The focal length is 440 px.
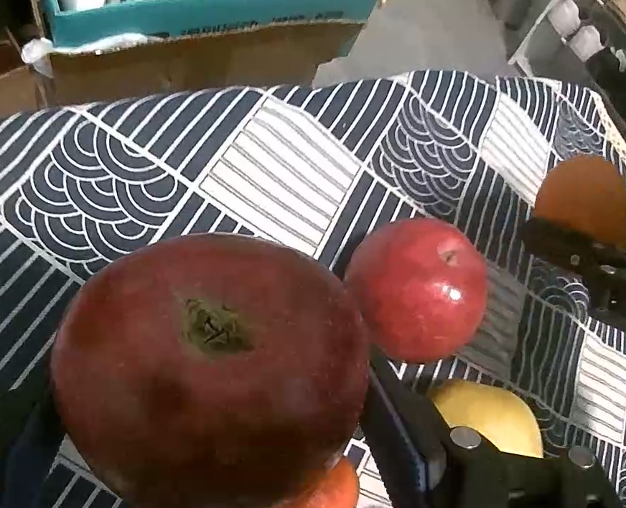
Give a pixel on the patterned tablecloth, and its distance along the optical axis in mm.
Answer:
(107,191), 198 mm

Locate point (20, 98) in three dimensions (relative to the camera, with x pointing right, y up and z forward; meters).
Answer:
(-0.371, 0.204, 0.452)

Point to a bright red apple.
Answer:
[419,288]

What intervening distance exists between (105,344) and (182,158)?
6.44 inches

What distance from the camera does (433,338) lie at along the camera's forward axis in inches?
7.62

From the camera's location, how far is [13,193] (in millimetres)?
175

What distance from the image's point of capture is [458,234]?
209 millimetres

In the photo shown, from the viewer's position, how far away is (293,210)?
24.0cm

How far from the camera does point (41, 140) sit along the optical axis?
18.8 centimetres

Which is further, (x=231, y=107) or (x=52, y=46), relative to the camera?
(x=52, y=46)

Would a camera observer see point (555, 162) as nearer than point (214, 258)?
No

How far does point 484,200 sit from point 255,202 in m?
0.171

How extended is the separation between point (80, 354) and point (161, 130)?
17.1 centimetres

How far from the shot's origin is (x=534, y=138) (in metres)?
0.339

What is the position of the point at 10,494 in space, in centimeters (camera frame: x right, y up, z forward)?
(-4.8, -4.3, 5.4)

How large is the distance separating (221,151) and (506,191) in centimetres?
21.6

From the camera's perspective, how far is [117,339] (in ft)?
0.223

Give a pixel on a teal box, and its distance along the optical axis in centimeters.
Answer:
[207,9], 33.0 centimeters

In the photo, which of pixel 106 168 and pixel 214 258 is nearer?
pixel 214 258

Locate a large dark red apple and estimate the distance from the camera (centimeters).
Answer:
(207,372), 6.9 centimeters

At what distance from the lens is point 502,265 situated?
0.948ft
